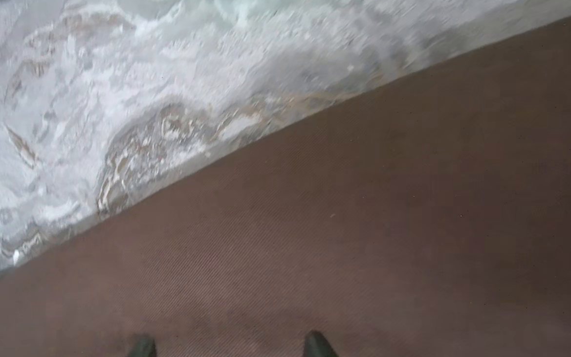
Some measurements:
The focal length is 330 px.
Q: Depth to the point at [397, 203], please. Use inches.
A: 6.1
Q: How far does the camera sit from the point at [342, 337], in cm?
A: 16.1
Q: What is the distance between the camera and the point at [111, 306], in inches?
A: 7.8
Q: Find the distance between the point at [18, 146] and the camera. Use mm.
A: 261
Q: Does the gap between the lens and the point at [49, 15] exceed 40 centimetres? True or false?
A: false
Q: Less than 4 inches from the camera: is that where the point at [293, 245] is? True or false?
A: false
